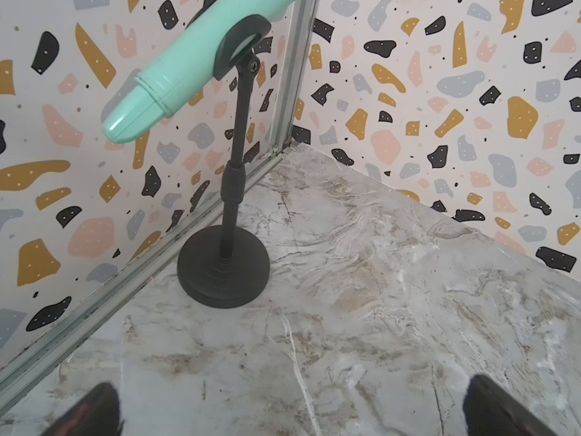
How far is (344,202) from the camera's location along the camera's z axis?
57.6 centimetres

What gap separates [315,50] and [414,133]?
0.715ft

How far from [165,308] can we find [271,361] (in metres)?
0.129

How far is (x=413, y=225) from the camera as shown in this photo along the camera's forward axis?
56.7cm

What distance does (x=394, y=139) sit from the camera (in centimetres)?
60.8

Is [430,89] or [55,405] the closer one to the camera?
[55,405]

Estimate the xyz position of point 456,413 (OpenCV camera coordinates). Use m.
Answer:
(0.175, 0.191, 0.379)

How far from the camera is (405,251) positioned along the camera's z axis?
1.714 ft

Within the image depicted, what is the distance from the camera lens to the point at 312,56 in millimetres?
597

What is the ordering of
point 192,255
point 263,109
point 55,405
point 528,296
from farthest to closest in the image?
1. point 263,109
2. point 528,296
3. point 192,255
4. point 55,405

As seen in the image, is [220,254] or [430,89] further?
[430,89]

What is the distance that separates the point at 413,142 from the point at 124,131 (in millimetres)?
497

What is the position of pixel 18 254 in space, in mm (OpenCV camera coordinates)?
(-257, 31, 332)

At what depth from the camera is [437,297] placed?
47.7cm

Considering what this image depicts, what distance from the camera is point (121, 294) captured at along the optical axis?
16.12 inches

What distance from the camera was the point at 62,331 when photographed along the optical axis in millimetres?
393

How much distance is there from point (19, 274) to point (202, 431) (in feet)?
0.740

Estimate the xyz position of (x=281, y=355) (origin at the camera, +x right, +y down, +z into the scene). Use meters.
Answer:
(-0.010, 0.137, 0.385)

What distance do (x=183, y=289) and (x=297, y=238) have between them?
0.553ft

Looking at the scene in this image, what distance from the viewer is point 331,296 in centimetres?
44.7

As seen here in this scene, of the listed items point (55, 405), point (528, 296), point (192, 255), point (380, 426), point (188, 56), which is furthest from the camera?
point (528, 296)

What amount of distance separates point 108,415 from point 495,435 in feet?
0.304
